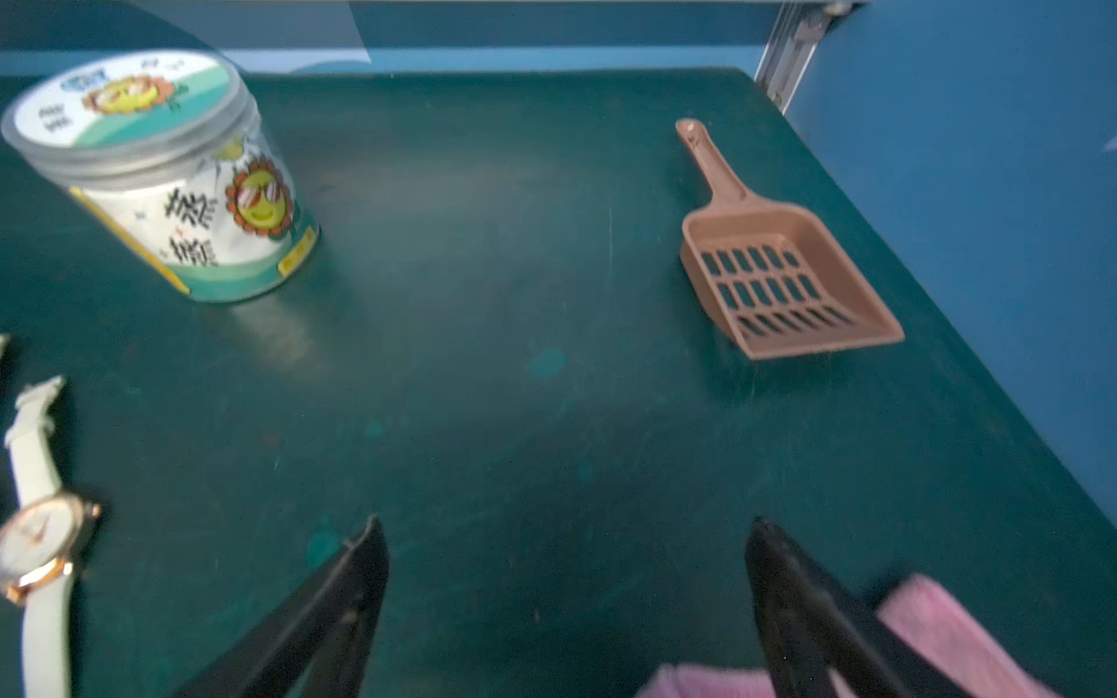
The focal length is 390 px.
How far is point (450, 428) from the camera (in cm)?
19.0
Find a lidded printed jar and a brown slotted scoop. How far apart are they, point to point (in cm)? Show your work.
Lidded printed jar: at (163, 175), depth ≈ 17.0 cm
Brown slotted scoop: at (780, 284), depth ≈ 23.5 cm
Offset across the image ≈ 30.8 cm
Depth offset = 23.5 − 17.0 = 6.5 cm
Distance = √(offset across the image² + depth offset²) = √(30.8² + 6.5²) = 31.5 cm
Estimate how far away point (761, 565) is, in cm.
9.1
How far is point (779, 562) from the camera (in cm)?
8.5
